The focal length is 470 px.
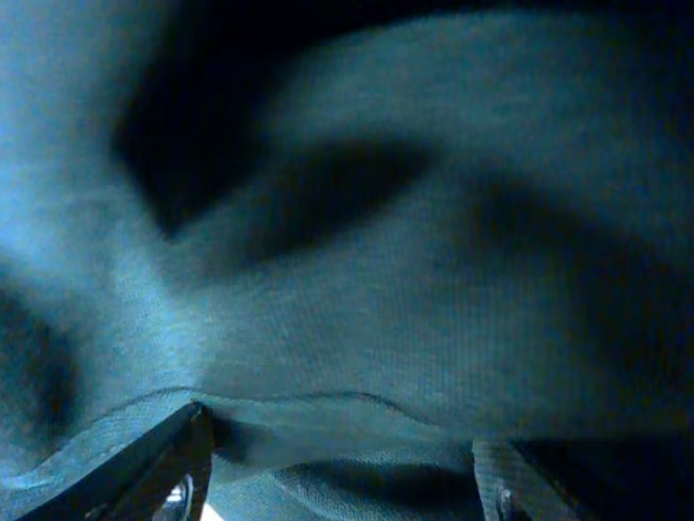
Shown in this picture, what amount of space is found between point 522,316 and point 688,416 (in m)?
0.030

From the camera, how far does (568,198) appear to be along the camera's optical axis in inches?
2.90

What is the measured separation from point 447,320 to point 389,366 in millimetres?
14

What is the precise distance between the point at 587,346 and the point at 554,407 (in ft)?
0.039

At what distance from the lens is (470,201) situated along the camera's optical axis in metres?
0.077

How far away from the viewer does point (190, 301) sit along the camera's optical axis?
3.74 inches

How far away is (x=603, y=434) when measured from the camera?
0.078 metres

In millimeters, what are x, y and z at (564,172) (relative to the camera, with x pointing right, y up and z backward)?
(34, 14, -73)

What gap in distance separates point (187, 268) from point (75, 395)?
51mm

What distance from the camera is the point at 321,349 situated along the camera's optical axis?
0.089m

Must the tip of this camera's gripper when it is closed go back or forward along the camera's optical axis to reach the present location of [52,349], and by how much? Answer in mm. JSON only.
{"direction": "forward", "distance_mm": 18}

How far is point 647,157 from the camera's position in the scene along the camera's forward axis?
0.230ft

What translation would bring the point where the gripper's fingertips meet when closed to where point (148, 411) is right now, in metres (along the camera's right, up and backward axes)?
(-0.044, 0.000, -0.010)

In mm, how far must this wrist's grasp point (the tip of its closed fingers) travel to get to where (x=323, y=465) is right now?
16

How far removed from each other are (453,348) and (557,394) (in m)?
0.018

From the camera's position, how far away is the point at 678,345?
0.241ft

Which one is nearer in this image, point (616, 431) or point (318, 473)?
point (616, 431)

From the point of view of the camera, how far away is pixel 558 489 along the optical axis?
6.2 centimetres

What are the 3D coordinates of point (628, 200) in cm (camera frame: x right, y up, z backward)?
(4.3, 0.9, -7.2)

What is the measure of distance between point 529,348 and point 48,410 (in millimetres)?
114

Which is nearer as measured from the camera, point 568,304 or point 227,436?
point 568,304

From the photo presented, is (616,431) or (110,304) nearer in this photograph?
(616,431)

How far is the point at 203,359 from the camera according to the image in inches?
3.78

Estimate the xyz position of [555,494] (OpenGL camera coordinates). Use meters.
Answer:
(0.028, -0.031, -0.063)

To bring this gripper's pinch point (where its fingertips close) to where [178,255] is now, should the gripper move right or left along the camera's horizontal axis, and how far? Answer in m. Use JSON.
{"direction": "left", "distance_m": 0.033}
